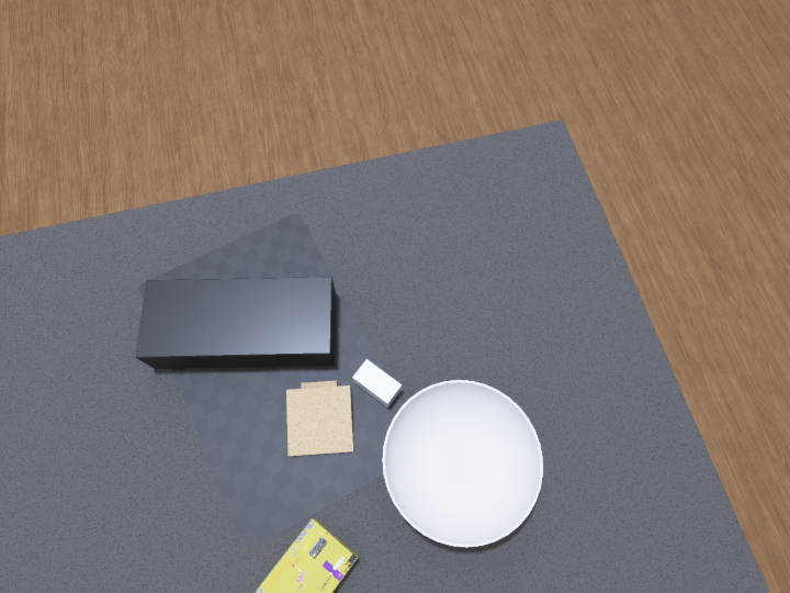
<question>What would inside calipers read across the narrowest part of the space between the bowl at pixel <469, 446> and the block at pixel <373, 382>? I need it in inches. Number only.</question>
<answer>1.0</answer>
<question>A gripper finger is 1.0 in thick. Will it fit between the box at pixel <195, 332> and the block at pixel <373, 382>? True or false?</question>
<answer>True</answer>
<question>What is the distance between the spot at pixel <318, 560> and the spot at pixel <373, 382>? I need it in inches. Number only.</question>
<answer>8.8</answer>
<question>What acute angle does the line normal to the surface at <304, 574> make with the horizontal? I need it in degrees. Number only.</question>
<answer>90</answer>
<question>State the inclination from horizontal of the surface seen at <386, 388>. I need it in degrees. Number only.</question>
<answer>0</answer>
